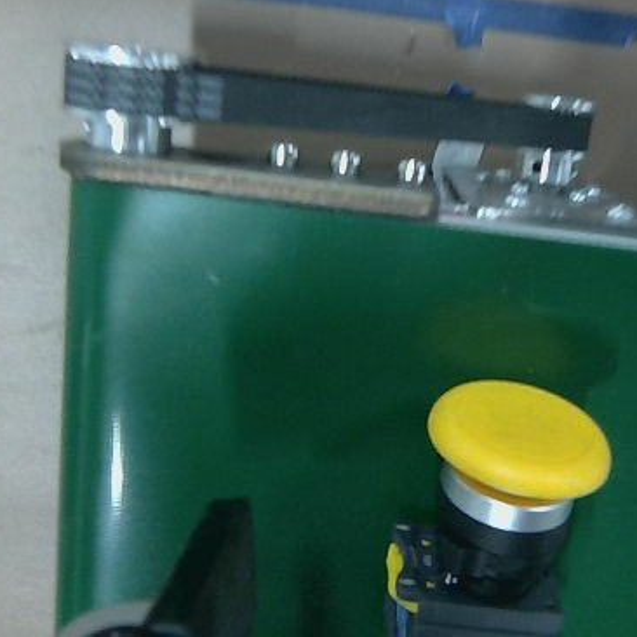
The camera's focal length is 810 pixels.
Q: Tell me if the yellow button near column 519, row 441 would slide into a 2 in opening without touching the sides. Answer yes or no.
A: yes
